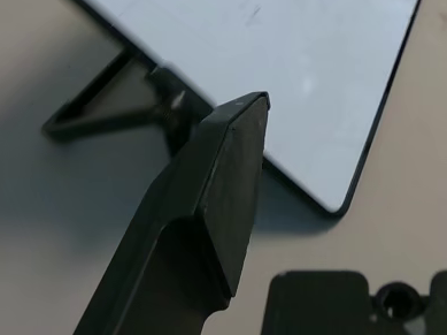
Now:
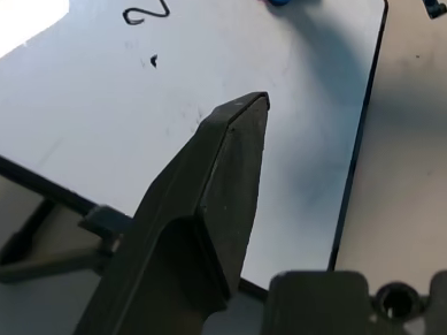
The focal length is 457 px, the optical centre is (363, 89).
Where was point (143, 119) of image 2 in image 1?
[207, 3]
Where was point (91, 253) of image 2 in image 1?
[149, 108]
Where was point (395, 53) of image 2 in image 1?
[436, 8]
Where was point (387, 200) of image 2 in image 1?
[413, 135]
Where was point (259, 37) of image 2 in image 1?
out of view
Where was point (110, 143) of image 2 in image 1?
[178, 16]
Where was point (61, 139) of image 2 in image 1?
[137, 1]
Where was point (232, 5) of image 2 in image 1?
out of view
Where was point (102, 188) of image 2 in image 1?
[167, 53]
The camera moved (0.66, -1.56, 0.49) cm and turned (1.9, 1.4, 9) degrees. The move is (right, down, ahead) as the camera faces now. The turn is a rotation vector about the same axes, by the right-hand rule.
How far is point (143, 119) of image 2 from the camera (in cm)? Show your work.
Same point in image 1: (207, 3)
Lens distortion: small
With the camera's turn undone = (207, 3) rotated by (-1.9, -1.4, -9) degrees = (185, 44)
Disparity in y = 44 - 119 = -75 px
Pixels from centre = 44 - 89 = -45 px
Depth = (focal length · move down - pixels from centre · move ahead) / disparity = (457 · (-1.56) - (-45) · 0.49) / (-75) = (-712.92 - (-22.05)) / (-75) = -690.87 / (-75) = 9.2 cm
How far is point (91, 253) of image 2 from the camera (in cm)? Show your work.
Same point in image 1: (149, 108)
Lens distortion: small
With the camera's turn undone = (149, 108) rotated by (-1.9, -1.4, -9) degrees = (141, 158)
Disparity in y = 158 - 253 = -95 px
Pixels from centre = 158 - 89 = 69 px
Depth = (focal length · move down - pixels from centre · move ahead) / disparity = (457 · (-1.56) - 69 · 0.49) / (-95) = (-712.92 - 33.81) / (-95) = -746.73 / (-95) = 7.9 cm
